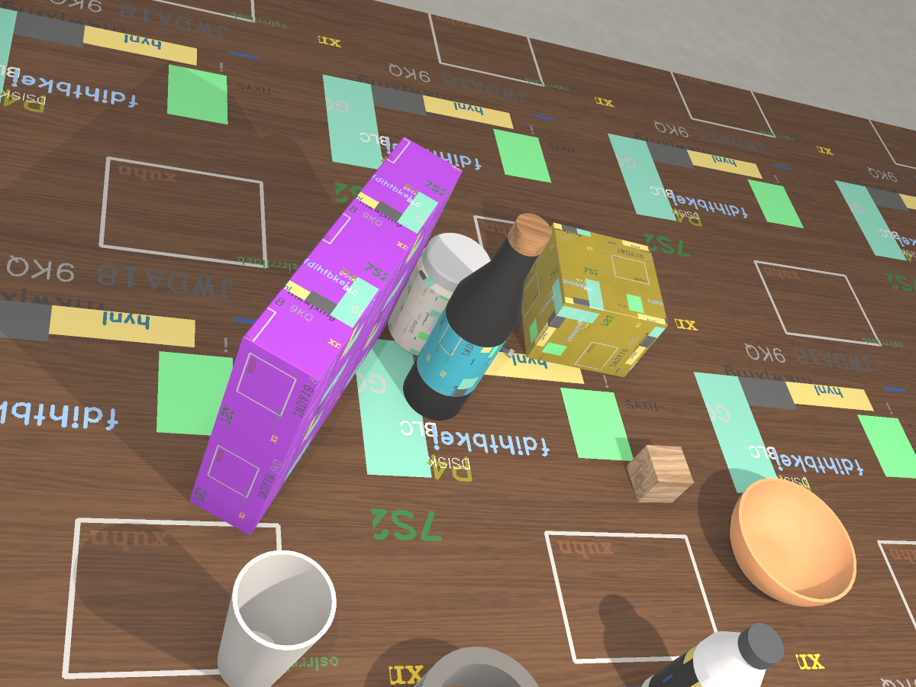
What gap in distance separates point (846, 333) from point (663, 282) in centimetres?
26.3

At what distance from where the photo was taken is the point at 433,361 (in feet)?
2.783

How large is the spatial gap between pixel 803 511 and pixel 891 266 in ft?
1.809

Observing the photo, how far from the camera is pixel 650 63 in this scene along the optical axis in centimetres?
336.1

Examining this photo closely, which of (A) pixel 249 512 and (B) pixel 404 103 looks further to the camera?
(B) pixel 404 103

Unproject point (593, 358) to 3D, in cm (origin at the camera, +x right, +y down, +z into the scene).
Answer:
(13.9, 1.5, 99.5)

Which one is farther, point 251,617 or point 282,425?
point 251,617

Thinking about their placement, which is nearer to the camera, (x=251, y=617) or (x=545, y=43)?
(x=251, y=617)

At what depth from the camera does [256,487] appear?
0.712m

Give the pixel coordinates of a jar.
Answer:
(433,287)

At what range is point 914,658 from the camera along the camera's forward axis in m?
0.934

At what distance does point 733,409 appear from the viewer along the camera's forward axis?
105.6cm

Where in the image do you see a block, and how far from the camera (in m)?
(659, 474), 0.904 m

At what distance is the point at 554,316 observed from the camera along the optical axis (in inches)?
37.04

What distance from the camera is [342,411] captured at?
2.842ft

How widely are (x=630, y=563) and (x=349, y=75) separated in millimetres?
661

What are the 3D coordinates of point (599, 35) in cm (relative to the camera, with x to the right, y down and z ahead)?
(48.9, -106.4, 335.0)

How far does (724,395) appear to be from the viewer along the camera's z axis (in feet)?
3.492

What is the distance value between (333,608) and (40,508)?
24.7 cm
